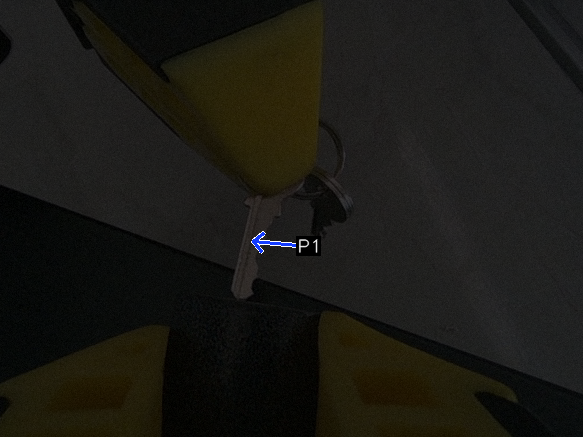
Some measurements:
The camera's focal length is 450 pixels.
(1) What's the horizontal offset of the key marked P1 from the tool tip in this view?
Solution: For the key marked P1: 3 millimetres right.
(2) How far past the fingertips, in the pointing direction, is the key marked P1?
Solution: It's 15 millimetres.
